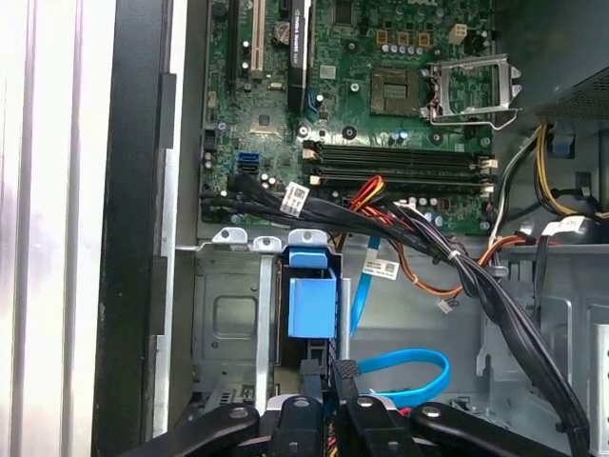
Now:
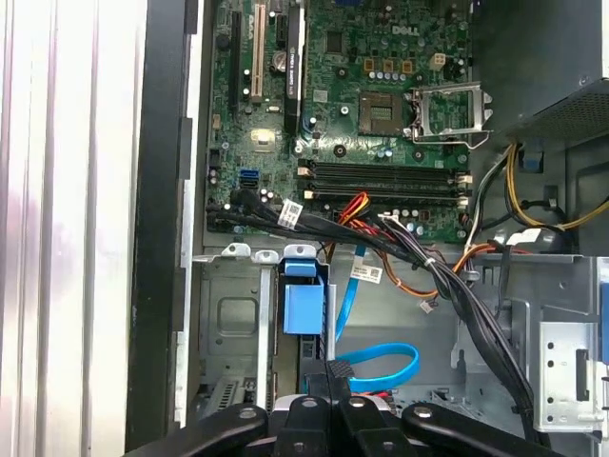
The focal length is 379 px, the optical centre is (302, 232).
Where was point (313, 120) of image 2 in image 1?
[320, 98]
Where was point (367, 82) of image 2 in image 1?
[380, 56]
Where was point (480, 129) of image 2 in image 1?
[506, 108]
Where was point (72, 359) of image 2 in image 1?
[52, 364]
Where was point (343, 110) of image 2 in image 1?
[353, 88]
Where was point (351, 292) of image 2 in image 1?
[363, 290]
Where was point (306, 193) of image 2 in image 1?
[313, 179]
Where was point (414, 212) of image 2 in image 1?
[432, 201]
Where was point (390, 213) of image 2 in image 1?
[406, 201]
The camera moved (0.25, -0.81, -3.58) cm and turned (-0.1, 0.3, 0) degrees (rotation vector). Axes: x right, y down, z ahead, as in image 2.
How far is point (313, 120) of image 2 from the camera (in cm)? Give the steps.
In image 1: (320, 98)
Lens distortion: small
Without the rotation = (320, 98) rotated by (0.1, -0.3, 0) degrees = (318, 97)
Parallax in y = 97 − 120 = -23 px
Pixels from centre = 97 − 232 = -135 px
Depth = (focal length × move down − pixels from centre × move ahead) ÷ parallax = (379 × (-0.81) − (-135) × (-3.58)) ÷ (-23) = (-306.99 − 483.3) ÷ (-23) = -790.29 ÷ (-23) = 34.4 cm
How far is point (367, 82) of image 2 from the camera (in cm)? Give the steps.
In image 1: (380, 56)
Lens distortion: small
Without the rotation = (380, 56) rotated by (0.1, -0.3, 0) degrees = (378, 55)
Parallax in y = 55 − 82 = -27 px
Pixels from centre = 55 − 232 = -177 px
Depth = (focal length × move down − pixels from centre × move ahead) ÷ parallax = (379 × (-0.81) − (-177) × (-3.58)) ÷ (-27) = (-306.99 − 633.66) ÷ (-27) = -940.65 ÷ (-27) = 34.8 cm
